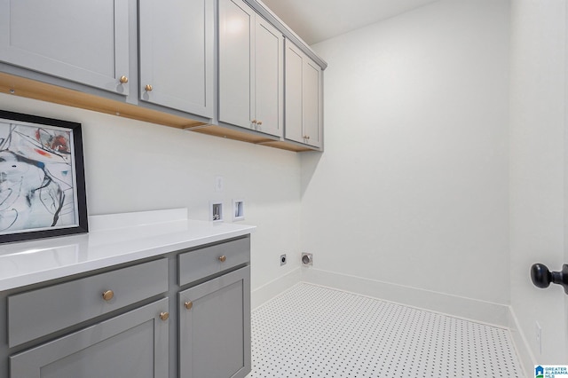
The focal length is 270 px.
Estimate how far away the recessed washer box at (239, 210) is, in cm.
219.1
